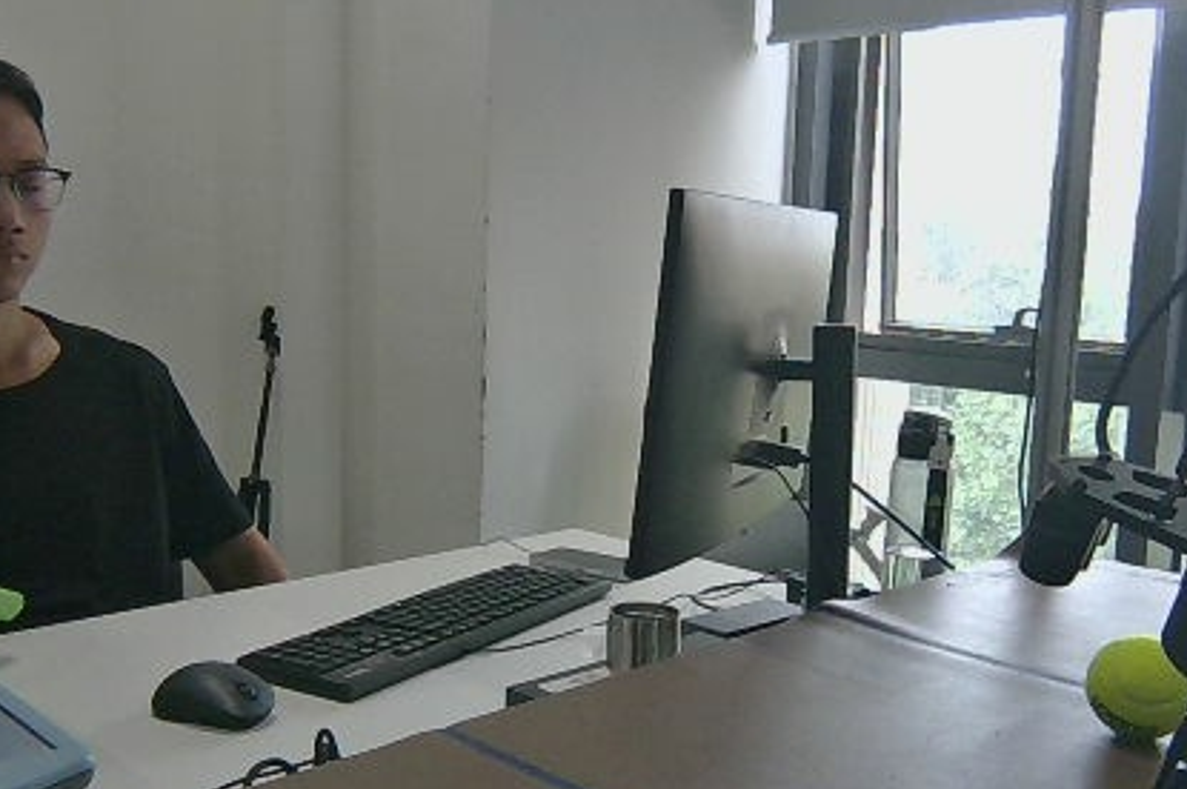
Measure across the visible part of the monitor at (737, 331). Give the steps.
Actual size ~ 32.6 cm
Edges: (716, 558), (750, 202)
Apparent size = sqrt((750 - 716)**2 + (558 - 202)**2) = 358 px
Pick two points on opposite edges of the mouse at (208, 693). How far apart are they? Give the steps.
Actual size ~ 9.4 cm
Edges: (159, 687), (273, 701)
Apparent size = sqrt((273 - 159)**2 + (701 - 687)**2) = 115 px
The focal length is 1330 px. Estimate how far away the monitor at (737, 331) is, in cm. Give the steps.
Depth = focal length * actual size / apparent size = 1330 * 32.6 / 358 = 121.1 cm
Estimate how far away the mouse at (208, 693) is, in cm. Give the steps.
Depth = focal length * actual size / apparent size = 1330 * 9.4 / 115 = 108.7 cm
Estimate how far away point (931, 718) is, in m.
0.882
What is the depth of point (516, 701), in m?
1.001
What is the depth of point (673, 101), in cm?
277.2
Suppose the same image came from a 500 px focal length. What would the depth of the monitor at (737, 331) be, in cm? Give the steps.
Depth = focal length * actual size / apparent size = 500 * 32.6 / 358 = 45.5 cm
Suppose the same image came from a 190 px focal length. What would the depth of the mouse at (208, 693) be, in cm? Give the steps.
Depth = focal length * actual size / apparent size = 190 * 9.4 / 115 = 15.5 cm
